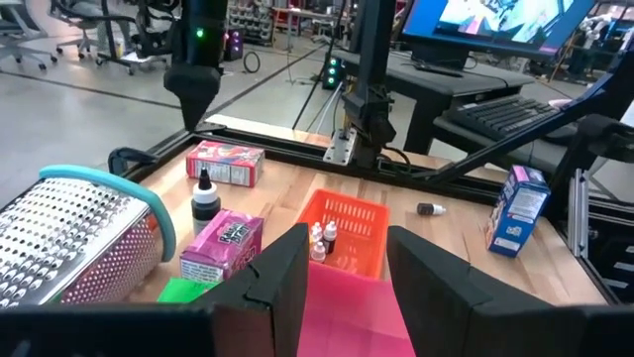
Query: In the camera frame (x right, y down, z forward), what are the coordinates of the dropper bottle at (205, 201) if the origin is placed at the point where the gripper's fingertips meet? Use centimetres.
Result: (-14.4, 0.4, 26.6)
